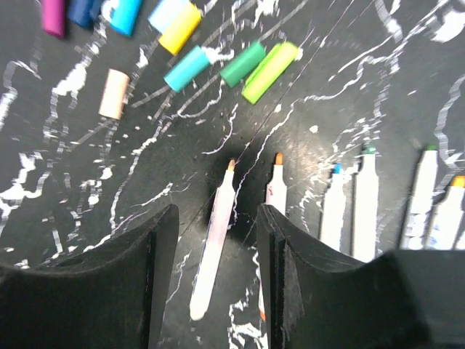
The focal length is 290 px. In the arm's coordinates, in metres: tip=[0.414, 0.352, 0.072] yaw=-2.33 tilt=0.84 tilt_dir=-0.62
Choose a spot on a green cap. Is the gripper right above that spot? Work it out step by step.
Green cap: at (243, 65)
Where the gripper would land: (228, 199)
Error right in the picture ~ 0.011 m
Error up in the picture ~ 0.085 m
Picture right, in the arm's axes = (cos(yaw), sin(yaw)) = (cos(-2.33), sin(-2.33)) = (-0.688, -0.725)
Picture up, in the arm's axes = (-sin(yaw), cos(yaw)) = (0.725, -0.688)
Move = error right * picture right + error up * picture up = 0.011 * (-0.688, -0.725) + 0.085 * (0.725, -0.688) = (0.054, -0.066) m
New position = tip + move = (0.414, 0.352) + (0.054, -0.066) = (0.468, 0.286) m
Length of the move = sqrt(0.054**2 + (-0.066)**2) = 0.085 m
Lined up (within 0.02 m)? 0.085 >= 0.02, so no
